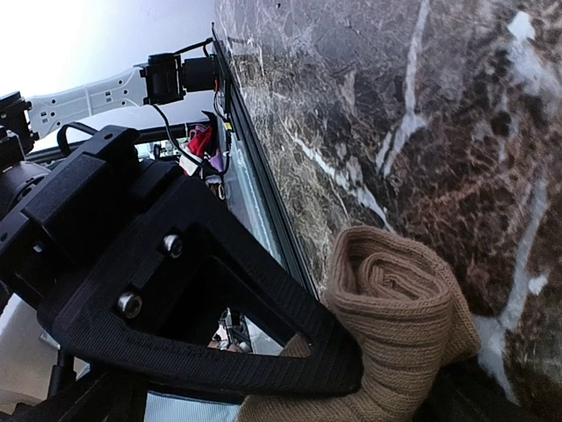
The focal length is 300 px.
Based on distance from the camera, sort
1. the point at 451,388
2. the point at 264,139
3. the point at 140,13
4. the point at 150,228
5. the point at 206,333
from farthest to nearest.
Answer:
the point at 140,13 > the point at 264,139 > the point at 206,333 > the point at 150,228 > the point at 451,388

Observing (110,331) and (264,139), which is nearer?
(110,331)

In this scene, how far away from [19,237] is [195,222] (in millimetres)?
53

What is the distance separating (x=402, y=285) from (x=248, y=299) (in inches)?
2.30

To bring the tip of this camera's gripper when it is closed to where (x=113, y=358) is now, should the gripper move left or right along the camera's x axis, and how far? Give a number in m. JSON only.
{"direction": "left", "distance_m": 0.041}

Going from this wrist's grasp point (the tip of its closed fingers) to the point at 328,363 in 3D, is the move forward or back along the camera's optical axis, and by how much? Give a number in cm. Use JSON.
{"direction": "back", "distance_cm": 2.0}

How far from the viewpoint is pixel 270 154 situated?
0.267m

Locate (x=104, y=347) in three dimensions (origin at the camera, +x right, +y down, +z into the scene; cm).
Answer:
(-4.3, 3.5, 6.4)

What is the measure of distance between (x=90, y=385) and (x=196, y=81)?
505mm

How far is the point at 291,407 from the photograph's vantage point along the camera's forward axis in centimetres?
7.2

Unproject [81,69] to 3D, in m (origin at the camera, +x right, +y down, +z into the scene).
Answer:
(-0.461, -0.341, 0.567)

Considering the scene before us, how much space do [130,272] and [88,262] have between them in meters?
0.016

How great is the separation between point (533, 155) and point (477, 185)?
1.9 centimetres

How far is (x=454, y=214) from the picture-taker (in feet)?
0.237

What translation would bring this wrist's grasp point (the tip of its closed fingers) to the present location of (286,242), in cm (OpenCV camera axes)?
(1.1, -2.5, 16.2)

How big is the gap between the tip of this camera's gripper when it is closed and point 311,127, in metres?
0.123

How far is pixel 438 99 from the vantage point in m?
0.069

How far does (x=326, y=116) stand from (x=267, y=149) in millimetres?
136

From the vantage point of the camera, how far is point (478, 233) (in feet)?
0.211

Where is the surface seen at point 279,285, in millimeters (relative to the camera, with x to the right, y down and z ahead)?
(2, 22, 86)

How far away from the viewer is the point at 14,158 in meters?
0.140

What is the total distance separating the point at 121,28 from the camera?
54.5 centimetres

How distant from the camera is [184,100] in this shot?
0.685 metres

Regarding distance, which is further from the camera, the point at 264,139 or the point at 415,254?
the point at 264,139

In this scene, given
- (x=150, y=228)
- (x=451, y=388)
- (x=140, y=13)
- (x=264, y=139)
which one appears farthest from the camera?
(x=140, y=13)

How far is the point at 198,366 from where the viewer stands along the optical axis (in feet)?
0.222

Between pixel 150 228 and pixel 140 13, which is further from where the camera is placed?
pixel 140 13
